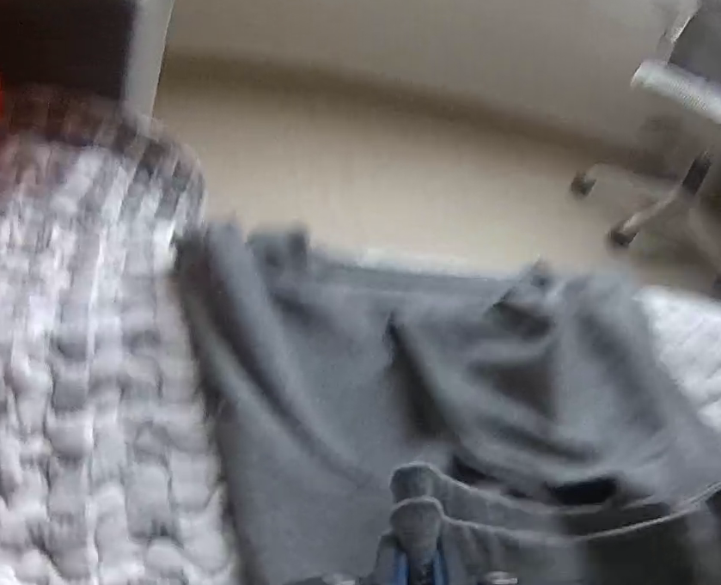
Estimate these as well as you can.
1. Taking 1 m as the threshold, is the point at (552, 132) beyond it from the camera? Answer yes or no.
Yes
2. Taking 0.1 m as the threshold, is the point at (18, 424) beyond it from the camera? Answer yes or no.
Yes
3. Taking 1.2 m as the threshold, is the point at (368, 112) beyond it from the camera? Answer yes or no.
Yes
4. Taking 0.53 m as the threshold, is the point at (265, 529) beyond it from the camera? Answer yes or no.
No
